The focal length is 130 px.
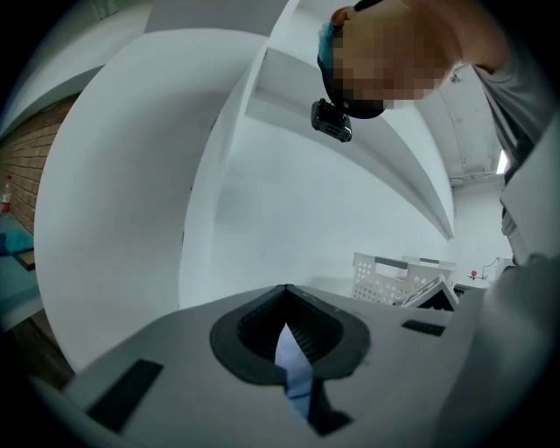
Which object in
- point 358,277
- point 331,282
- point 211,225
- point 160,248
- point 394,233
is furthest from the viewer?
point 394,233

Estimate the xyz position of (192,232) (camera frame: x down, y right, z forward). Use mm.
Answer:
(12, -107, 141)

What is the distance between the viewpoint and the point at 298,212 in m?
0.376

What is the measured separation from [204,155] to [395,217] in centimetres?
84.5

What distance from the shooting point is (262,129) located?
1.113ft

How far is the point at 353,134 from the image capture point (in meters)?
0.475

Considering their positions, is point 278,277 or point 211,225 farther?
point 278,277

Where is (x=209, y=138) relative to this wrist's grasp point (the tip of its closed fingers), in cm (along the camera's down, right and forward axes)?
(-15.1, -9.1, 1.7)

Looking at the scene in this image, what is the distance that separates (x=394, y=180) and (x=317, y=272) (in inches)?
27.53

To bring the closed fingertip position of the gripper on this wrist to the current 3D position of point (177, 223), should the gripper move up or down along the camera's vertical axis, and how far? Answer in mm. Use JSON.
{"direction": "up", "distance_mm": 53}

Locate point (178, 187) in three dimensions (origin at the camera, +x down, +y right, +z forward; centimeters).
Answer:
(-3.6, -10.6, 11.5)

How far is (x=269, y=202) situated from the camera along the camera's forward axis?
0.346 metres

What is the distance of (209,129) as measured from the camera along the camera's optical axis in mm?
126

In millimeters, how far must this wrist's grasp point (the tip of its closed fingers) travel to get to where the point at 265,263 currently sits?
241

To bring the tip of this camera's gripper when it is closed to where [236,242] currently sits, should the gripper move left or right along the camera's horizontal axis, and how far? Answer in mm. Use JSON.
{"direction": "left", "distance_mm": 118}

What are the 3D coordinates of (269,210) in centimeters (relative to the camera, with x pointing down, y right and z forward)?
(-3.2, -3.2, 34.5)

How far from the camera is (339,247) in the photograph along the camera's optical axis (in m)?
0.431

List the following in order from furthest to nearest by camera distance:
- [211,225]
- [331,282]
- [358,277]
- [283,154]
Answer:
[331,282] → [283,154] → [358,277] → [211,225]

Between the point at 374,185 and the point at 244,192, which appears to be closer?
the point at 244,192

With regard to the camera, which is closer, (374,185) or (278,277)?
(278,277)

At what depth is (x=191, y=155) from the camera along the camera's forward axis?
0.119 metres

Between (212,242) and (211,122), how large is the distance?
251 mm

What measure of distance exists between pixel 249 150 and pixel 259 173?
7.3cm

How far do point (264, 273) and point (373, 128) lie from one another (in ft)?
2.202

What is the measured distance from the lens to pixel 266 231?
0.342 metres

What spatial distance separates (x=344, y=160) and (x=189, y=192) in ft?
1.689

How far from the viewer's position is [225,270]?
0.993ft
